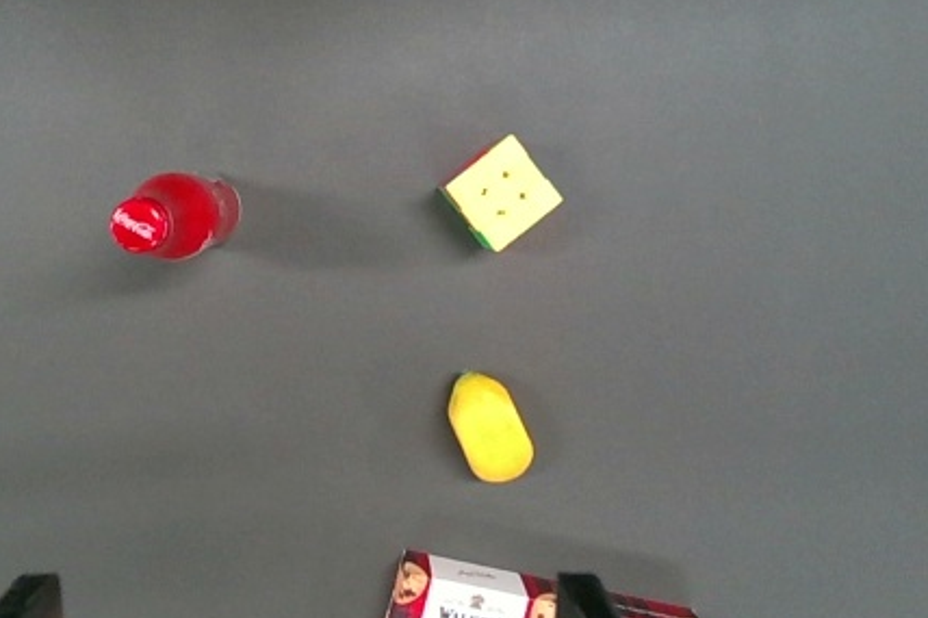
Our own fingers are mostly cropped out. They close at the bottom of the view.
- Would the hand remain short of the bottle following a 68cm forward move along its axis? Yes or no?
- No
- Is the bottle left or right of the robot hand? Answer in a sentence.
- To bring the tool in line with the bottle, nudge it left.
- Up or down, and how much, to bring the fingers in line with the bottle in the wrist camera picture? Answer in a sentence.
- Measured in the wrist cam image, the bottle's vertical distance from the end effector's aim line is 6.2cm up.
